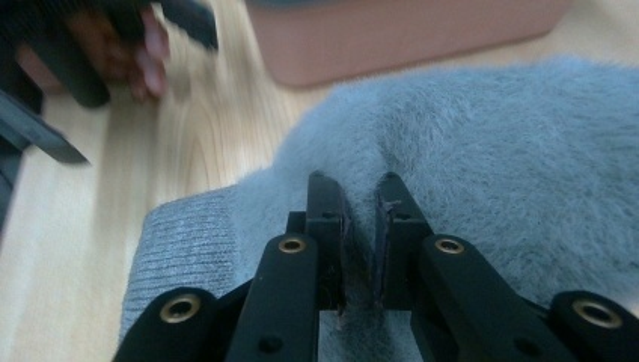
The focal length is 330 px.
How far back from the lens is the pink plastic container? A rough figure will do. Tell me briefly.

Roughly 0.21 meters.

